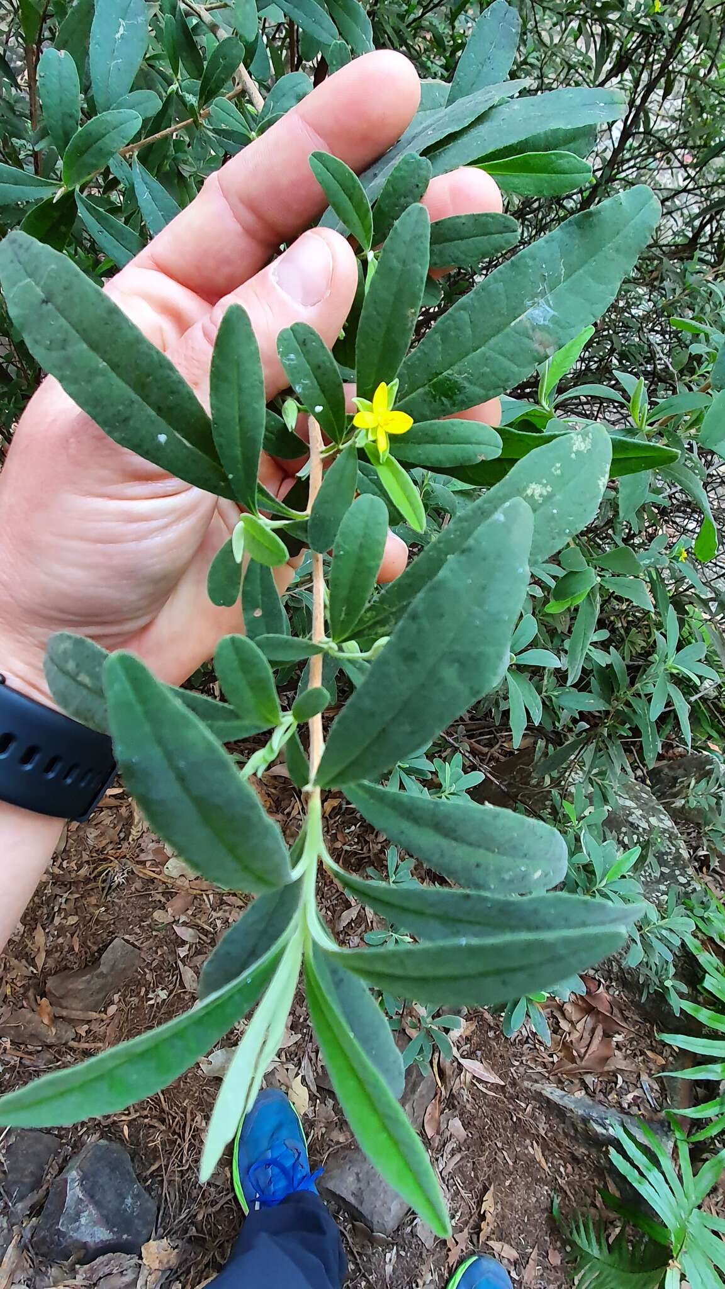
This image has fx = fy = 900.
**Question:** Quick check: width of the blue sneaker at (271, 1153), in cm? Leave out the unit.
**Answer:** 9.9

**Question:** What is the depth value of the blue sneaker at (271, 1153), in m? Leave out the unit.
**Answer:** 1.003

